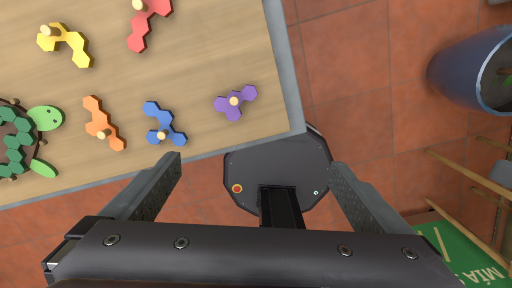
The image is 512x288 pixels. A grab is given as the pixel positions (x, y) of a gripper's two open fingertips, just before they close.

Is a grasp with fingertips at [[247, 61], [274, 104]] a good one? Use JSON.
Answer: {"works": false, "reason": "misses"}

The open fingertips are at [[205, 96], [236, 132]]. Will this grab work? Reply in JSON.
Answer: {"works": false, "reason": "slips"}

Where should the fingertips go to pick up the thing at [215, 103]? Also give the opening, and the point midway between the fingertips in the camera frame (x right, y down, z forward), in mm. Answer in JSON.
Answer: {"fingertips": [[224, 86], [249, 112]], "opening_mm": 60, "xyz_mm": [-31, -75, 369]}

